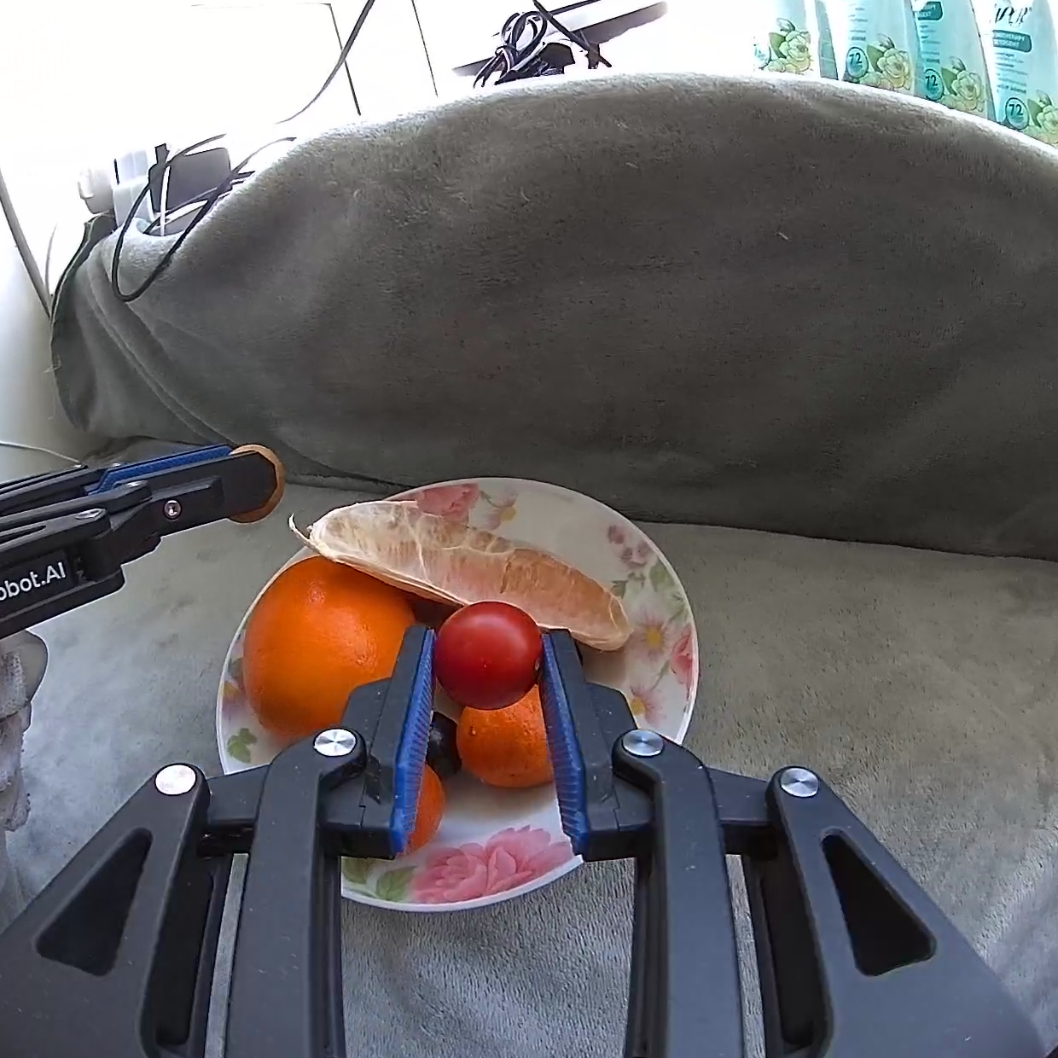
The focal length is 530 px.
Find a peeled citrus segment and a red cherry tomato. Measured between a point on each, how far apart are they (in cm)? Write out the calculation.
Peeled citrus segment: at (437, 558), depth ≈ 17.3 cm
Red cherry tomato: at (485, 642), depth ≈ 10.9 cm
Gap across the image ≈ 2.0 cm
Depth gap = 17.3 - 10.9 = 6.4 cm
Straight-line distance = sqrt(gap across the image^2 + depth gap^2) = sqrt(2.0^2 + 6.4^2) = 6.7 cm
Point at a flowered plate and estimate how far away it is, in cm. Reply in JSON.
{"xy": [499, 843], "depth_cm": 13.2}
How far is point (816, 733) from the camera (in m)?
0.147
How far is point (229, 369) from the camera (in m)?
0.282
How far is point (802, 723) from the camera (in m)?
0.152
